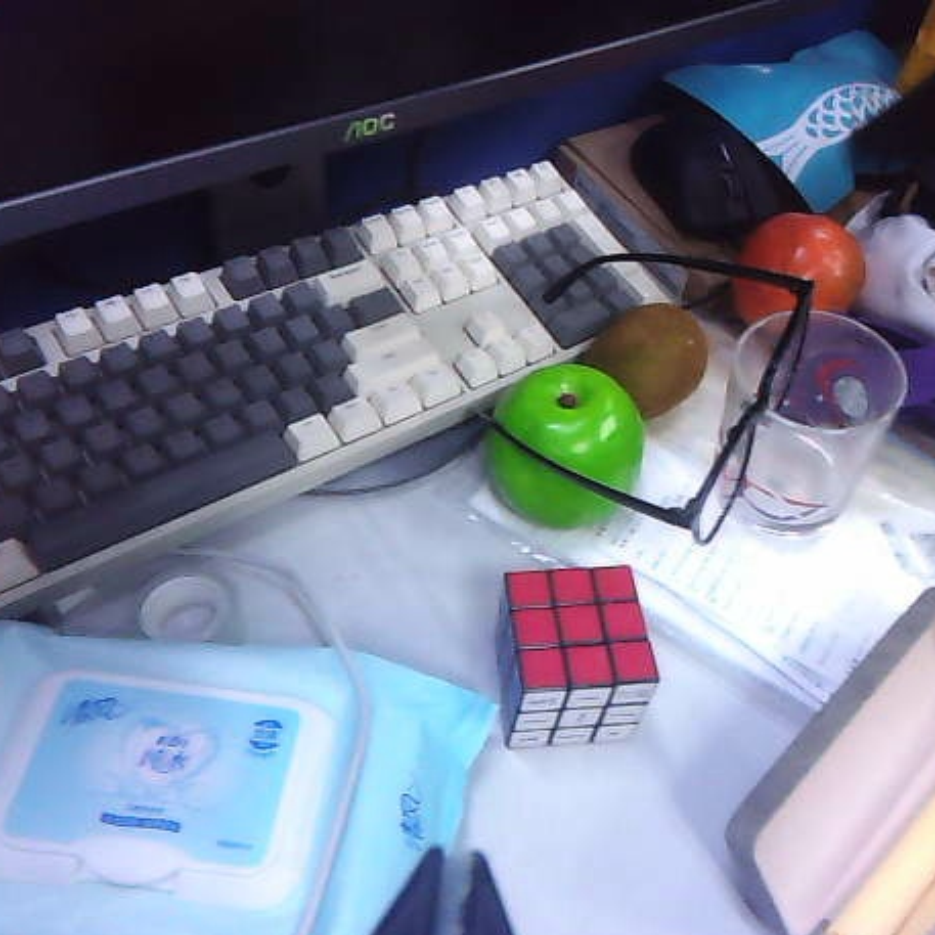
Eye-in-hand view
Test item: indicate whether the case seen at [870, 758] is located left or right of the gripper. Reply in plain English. Measured against the claw, the case seen at [870, 758] lies right.
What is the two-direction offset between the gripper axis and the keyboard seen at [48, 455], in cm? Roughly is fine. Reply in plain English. The sideways and vertical offset from the gripper's axis to the keyboard seen at [48, 455] is 22cm left and 11cm down.
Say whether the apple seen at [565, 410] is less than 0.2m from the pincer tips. no
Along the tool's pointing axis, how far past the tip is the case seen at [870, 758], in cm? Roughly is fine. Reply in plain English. Moving straight along its axis, the tool tip reaches the level of the case seen at [870, 758] after 24cm.
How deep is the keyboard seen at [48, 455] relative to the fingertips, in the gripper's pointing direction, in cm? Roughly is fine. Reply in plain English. Measured along the approach axis, the fingertips are short of the keyboard seen at [48, 455] by 31cm.
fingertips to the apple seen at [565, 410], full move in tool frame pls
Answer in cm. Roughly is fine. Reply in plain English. The hand-frame displacement from the fingertips to the apple seen at [565, 410] is 2cm right, 10cm down and 34cm forward.
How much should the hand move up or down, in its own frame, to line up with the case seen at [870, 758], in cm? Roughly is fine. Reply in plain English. The up/down offset of the case seen at [870, 758] from the tool axis, in the tool frame, is 22cm down.
